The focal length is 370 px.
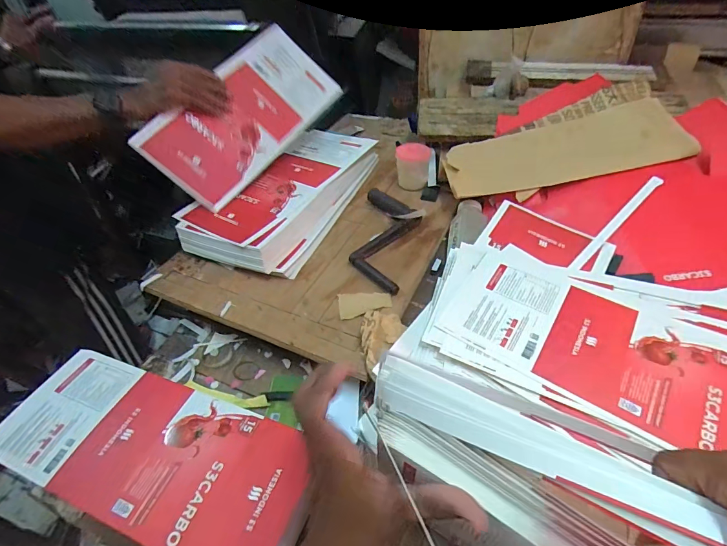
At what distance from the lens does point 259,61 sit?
72.3 centimetres

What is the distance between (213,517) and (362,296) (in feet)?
1.001

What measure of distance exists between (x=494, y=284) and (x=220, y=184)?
0.487m

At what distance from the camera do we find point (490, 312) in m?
0.483

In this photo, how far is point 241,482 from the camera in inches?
14.86

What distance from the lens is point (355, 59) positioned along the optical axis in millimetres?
1139

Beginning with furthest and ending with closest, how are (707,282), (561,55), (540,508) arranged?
1. (561,55)
2. (707,282)
3. (540,508)

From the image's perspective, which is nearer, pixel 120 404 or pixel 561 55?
pixel 120 404

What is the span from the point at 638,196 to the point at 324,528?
647mm

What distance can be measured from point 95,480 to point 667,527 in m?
0.495

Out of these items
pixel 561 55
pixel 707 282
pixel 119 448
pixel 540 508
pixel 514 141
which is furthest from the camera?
pixel 561 55

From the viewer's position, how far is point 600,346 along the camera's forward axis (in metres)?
0.439

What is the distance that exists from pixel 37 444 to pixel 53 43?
114.5cm

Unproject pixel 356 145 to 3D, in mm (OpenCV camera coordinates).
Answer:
(-15, -271, 791)

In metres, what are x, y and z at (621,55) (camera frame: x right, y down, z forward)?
(0.555, -0.467, 0.803)

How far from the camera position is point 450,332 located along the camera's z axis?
0.470m

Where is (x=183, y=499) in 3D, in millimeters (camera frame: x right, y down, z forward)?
(-180, 226, 373)

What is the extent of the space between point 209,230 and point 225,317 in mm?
149

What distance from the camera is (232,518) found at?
0.360m

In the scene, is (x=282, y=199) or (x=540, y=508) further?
(x=282, y=199)

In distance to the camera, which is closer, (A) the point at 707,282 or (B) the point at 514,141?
(A) the point at 707,282

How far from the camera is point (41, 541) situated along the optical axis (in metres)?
1.025

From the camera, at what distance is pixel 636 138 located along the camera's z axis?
2.083ft
